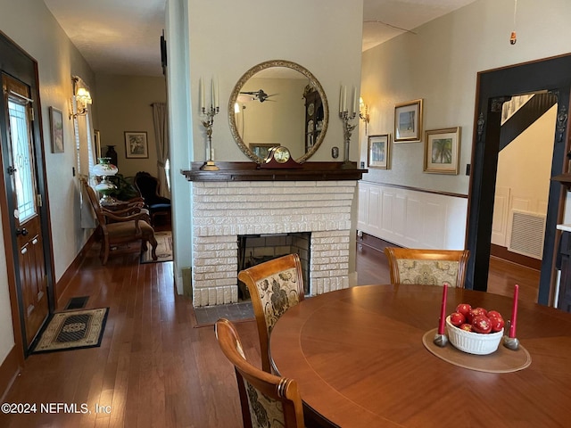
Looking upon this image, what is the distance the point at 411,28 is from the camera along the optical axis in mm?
4742

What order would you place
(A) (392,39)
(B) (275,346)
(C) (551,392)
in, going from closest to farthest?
1. (C) (551,392)
2. (B) (275,346)
3. (A) (392,39)

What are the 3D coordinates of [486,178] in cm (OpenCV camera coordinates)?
(197, -34, 389)

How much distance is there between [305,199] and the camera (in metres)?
3.61

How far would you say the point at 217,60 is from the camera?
328cm

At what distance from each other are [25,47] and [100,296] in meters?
2.19

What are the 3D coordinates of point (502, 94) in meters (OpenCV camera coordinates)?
(2.01, -1.11, 3.68)

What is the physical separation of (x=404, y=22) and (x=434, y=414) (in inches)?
179

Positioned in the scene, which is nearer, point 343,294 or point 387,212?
point 343,294

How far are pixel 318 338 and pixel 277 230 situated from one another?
7.32 ft

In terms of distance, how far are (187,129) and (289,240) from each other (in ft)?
4.73

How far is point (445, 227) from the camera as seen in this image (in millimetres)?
4391

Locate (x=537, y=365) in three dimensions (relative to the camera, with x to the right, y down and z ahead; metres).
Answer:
(0.77, 0.46, 1.22)

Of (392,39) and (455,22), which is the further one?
(392,39)

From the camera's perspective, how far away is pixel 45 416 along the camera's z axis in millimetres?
2049

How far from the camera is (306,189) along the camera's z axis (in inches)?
141

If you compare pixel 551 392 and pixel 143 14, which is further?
pixel 143 14

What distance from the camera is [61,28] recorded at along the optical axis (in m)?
4.36

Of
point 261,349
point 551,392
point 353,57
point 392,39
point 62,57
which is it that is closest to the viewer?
point 551,392

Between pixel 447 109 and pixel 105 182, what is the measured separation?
4743 mm

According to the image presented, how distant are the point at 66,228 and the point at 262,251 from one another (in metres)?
2.10

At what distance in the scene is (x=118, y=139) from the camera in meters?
7.43

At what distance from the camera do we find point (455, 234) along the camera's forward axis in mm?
4258
